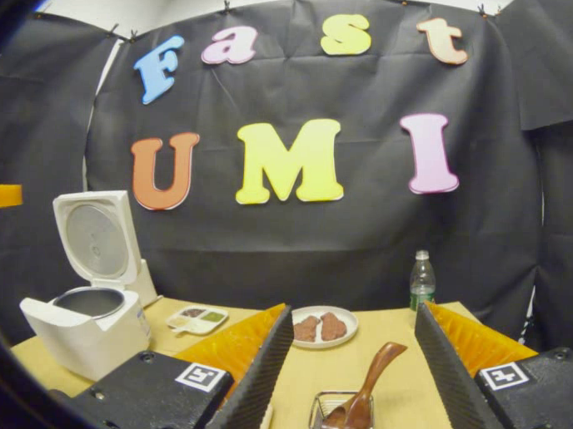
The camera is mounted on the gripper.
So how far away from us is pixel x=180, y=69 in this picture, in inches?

34.5

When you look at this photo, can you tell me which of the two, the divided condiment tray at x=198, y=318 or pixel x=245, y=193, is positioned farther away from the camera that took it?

pixel x=245, y=193

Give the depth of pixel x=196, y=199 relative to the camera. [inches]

34.6

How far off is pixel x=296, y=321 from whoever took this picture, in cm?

66.2

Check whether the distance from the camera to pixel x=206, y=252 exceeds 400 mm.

yes

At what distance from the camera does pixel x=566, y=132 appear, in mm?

460

